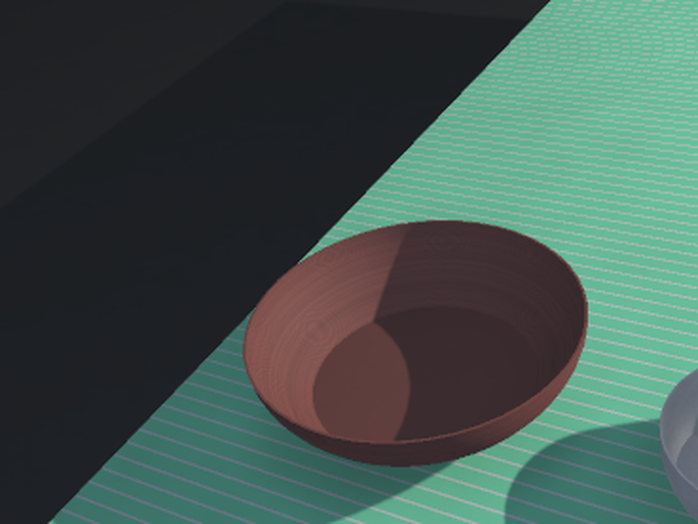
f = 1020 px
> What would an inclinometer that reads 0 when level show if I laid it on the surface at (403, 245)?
69 degrees
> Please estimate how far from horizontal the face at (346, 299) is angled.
48 degrees
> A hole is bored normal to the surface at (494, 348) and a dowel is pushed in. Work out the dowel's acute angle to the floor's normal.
0 degrees
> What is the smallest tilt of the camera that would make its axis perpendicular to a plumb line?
35 degrees
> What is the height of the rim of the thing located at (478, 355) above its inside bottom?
5 cm
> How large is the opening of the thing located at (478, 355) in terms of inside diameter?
20 cm
